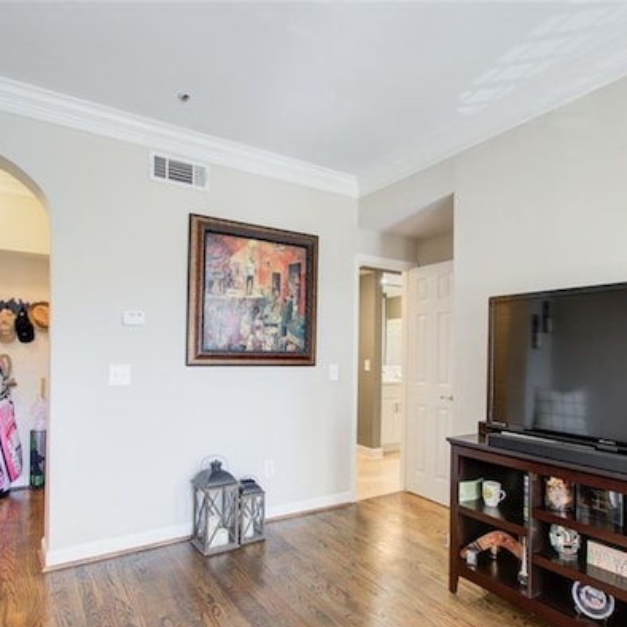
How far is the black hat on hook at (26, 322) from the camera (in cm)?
409.4
